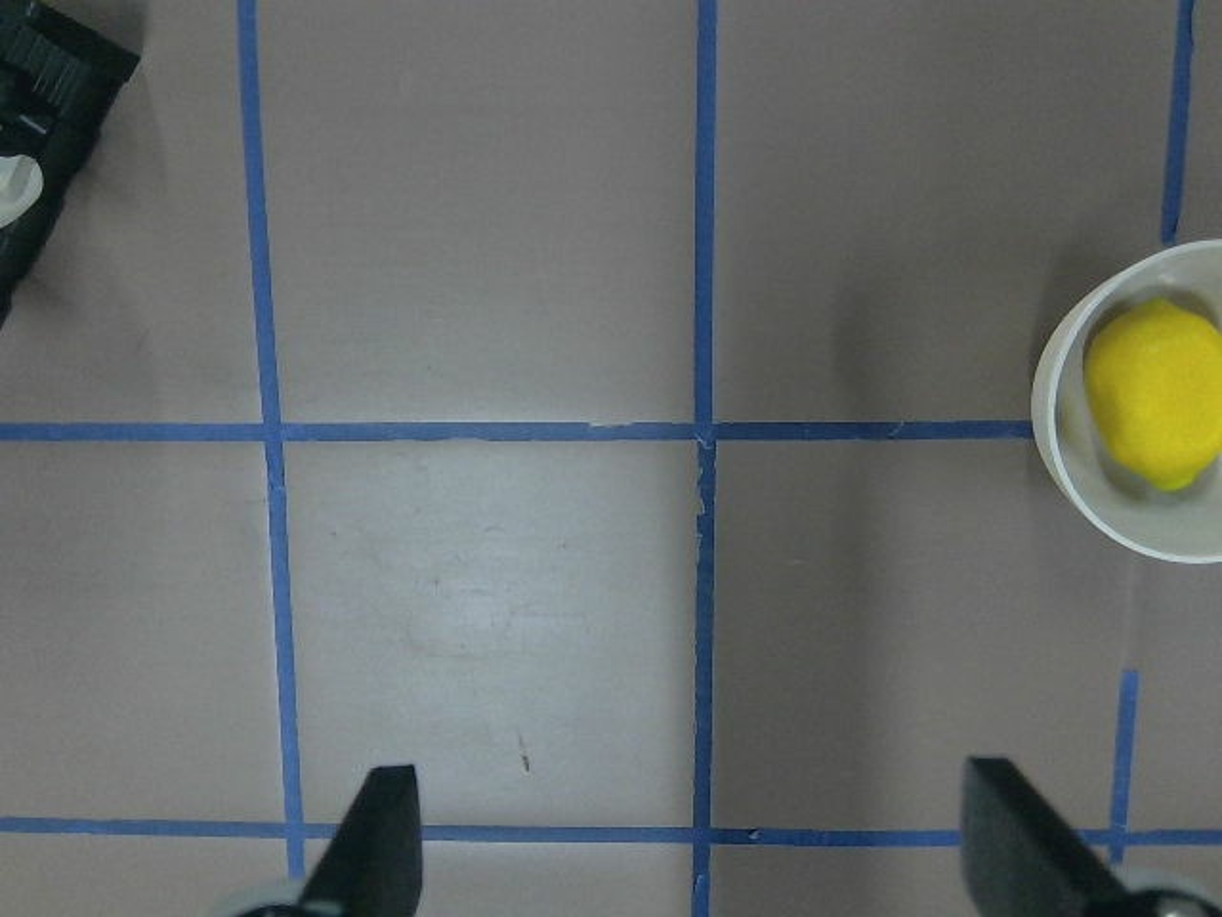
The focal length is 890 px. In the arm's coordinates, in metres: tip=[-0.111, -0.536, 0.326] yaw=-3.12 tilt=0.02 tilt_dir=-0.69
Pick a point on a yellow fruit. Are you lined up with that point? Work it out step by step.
Yellow fruit: at (1156, 358)
Spot straight below the gripper: (654, 506)
Error right in the picture ≈ 0.240 m
Error up in the picture ≈ 0.076 m
Picture right, in the arm's axes = (cos(yaw), sin(yaw)) = (cos(-3.12), sin(-3.12)) = (-1.000, -0.022)
Picture up, in the arm's axes = (-sin(yaw), cos(yaw)) = (0.022, -1.000)
Move = error right × picture right + error up × picture up = 0.240 × (-1.000, -0.022) + 0.076 × (0.022, -1.000) = (-0.238, -0.081) m
New position = tip + move = (-0.111, -0.536) + (-0.238, -0.081) = (-0.349, -0.617) m
Distance to move = √((-0.238)² + (-0.081)²) = 0.251 m
Lined up (within 0.02 m)? 0.251 ≥ 0.02, so no
